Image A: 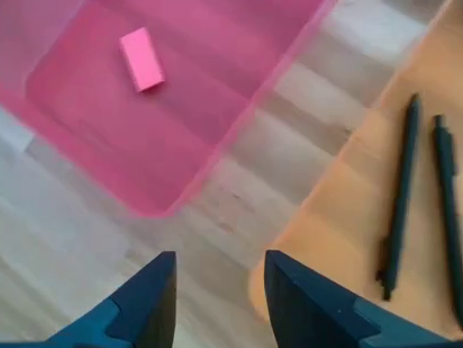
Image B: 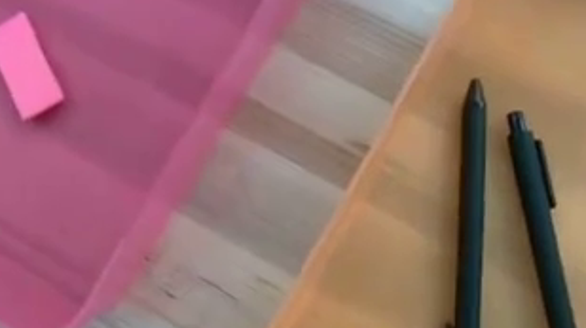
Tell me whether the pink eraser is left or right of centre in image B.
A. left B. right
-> A.
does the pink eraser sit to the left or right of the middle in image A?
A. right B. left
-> B.
